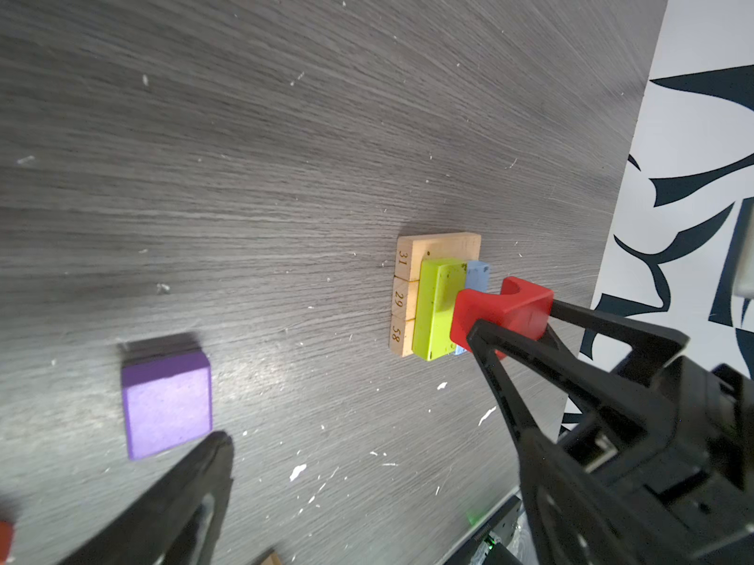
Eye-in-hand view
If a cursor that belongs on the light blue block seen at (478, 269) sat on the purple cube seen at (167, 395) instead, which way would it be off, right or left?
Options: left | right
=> left
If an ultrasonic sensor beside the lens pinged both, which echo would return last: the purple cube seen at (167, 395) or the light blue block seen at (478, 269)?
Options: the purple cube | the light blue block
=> the light blue block
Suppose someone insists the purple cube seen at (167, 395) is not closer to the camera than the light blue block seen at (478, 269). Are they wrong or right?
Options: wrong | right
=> wrong
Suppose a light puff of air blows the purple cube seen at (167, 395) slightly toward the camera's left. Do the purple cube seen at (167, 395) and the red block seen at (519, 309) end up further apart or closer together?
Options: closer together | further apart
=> further apart
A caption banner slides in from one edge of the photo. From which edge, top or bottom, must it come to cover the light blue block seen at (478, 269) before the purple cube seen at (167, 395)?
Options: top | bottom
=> top
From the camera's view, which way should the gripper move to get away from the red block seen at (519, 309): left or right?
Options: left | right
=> left
